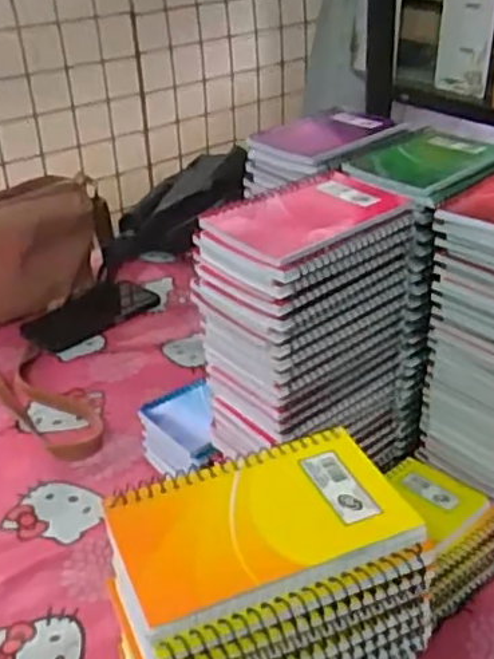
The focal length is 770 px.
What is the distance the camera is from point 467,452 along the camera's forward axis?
0.620m

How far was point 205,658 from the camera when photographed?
0.324 meters

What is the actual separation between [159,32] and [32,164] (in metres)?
0.263

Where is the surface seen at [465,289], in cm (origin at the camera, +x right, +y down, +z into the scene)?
(15.7, -2.8, 54.7)

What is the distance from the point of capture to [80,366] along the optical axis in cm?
88.8

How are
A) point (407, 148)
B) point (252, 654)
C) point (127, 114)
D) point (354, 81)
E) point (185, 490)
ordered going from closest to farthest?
point (252, 654) → point (185, 490) → point (407, 148) → point (127, 114) → point (354, 81)

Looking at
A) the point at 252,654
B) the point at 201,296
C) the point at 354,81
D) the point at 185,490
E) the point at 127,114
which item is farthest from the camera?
the point at 354,81

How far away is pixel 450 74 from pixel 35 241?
725mm

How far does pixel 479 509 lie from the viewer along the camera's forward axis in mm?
584

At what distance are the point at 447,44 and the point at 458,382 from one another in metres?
0.818

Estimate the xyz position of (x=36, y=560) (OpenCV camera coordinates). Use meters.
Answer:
(-0.171, 0.189, 0.646)

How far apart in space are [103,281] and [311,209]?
0.543m

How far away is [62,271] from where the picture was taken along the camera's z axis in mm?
974

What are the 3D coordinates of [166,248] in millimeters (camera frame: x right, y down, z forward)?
(-110, -112, 1082)

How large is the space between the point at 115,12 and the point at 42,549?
73.0 centimetres

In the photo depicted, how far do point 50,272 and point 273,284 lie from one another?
0.550 meters

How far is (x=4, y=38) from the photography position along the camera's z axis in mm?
974

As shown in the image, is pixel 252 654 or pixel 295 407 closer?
pixel 252 654

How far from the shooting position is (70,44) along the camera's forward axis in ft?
3.386

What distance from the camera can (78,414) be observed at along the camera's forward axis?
0.796m

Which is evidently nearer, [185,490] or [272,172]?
[185,490]

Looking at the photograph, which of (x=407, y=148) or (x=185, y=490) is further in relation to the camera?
(x=407, y=148)

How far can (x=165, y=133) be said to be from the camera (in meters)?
1.174
